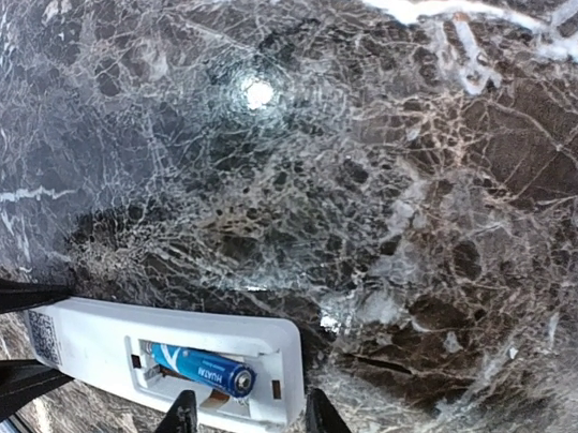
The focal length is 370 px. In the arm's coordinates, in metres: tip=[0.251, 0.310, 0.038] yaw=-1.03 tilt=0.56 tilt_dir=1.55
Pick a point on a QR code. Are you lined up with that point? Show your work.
QR code: pixel (41, 325)
Spot straight below the gripper: (262, 392)
Gap right in the image ≈ -0.120 m
Gap up in the image ≈ -0.009 m, ignoring height (the point only appears above the landing spot because of the viewpoint)
Image right, in the arm's axes = (cos(yaw), sin(yaw)) = (cos(-1.03), sin(-1.03)) = (0.515, -0.857)
Image up, in the arm's axes = (-sin(yaw), cos(yaw)) = (0.857, 0.515)
Move = gap right × image right + gap up × image up = -0.120 × (0.515, -0.857) + (-0.009) × (0.857, 0.515) = (-0.070, 0.098) m
Target = tip + move = (0.251, 0.310) + (-0.070, 0.098) = (0.181, 0.408) m
Length of the move = √((-0.070)² + 0.098²) = 0.120 m
Lined up (within 0.02 m)? 0.120 ≥ 0.02, so no
